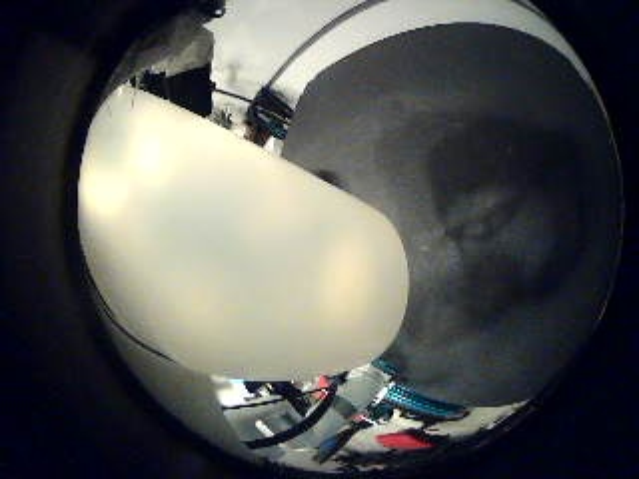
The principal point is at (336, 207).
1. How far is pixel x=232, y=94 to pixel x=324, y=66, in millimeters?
541 millimetres
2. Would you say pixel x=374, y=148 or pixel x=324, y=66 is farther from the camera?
pixel x=324, y=66
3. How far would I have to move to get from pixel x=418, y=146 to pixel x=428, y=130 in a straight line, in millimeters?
35 millimetres
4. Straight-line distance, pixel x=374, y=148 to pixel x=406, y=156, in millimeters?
75 millimetres
